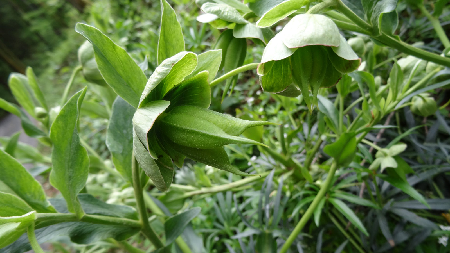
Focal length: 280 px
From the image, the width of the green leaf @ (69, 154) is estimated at 1.0 centimetres.
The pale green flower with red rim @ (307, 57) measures 2.2 centimetres across.
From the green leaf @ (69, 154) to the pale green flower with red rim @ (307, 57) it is 7.1 centimetres.
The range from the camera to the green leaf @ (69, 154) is 8.2 centimetres.
